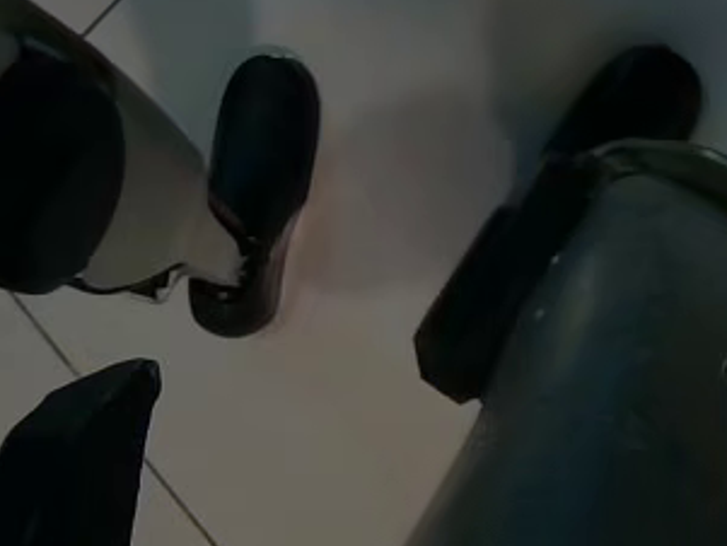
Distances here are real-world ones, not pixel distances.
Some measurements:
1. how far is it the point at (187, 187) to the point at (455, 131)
0.250 meters
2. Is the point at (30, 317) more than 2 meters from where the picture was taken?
no
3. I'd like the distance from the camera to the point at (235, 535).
Around 0.763 meters.
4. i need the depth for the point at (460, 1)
Roughly 0.615 meters.
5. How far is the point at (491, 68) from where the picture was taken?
About 0.622 meters.
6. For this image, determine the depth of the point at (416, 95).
Depth: 0.637 meters.
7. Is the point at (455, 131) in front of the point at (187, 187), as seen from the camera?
no
